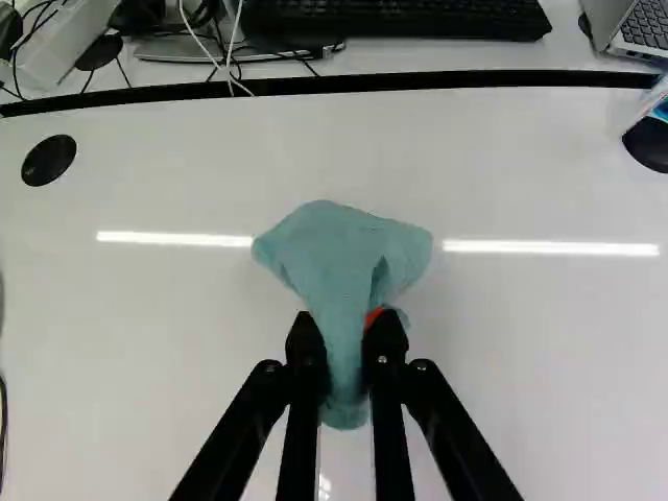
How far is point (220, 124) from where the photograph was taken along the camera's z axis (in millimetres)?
346

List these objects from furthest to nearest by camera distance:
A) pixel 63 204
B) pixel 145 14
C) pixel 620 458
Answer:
pixel 145 14
pixel 63 204
pixel 620 458

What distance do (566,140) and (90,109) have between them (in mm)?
682

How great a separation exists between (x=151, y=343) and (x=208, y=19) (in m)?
0.431

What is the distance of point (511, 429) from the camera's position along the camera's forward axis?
0.719 feet

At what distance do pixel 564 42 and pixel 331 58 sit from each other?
34.7cm

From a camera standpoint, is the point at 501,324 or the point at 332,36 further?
the point at 332,36

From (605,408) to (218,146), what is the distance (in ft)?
1.685

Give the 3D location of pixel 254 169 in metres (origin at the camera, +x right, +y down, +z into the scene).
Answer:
(-0.115, -0.117, 0.320)

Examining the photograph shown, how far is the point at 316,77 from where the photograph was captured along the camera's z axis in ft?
1.177

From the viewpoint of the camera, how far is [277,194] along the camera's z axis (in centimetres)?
30.7

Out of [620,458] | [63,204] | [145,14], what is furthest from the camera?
[145,14]

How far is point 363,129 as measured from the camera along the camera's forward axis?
33.0 centimetres

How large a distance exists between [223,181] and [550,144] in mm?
415

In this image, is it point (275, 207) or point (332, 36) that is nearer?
point (275, 207)

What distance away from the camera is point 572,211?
28.0 cm

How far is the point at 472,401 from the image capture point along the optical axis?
0.228 m

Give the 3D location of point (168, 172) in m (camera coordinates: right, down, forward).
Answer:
(-0.230, -0.116, 0.326)

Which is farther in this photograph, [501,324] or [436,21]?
[436,21]

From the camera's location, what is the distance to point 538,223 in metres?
0.278

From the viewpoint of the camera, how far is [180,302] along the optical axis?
27.2cm

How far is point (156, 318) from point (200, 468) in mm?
240

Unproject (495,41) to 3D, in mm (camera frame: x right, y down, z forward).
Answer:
(224, -326, 360)
